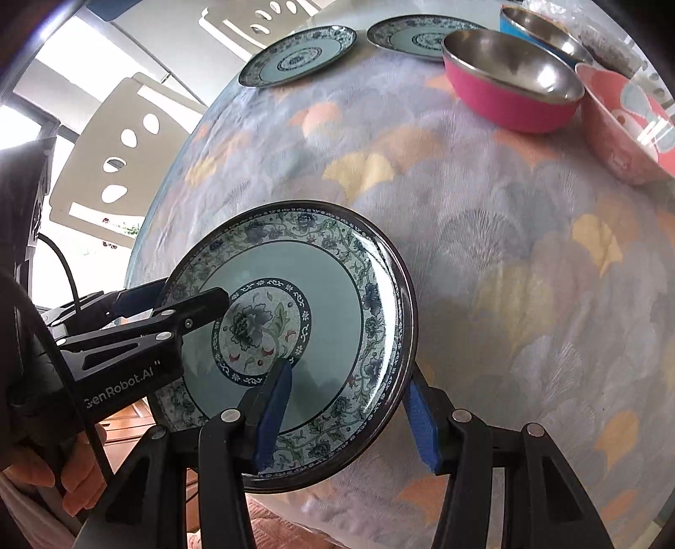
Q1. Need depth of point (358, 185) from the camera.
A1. 6.9 inches

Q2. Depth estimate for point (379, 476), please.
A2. 5.3 inches

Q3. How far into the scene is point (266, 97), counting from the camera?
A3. 9.6 inches

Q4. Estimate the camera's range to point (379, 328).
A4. 4.7 inches

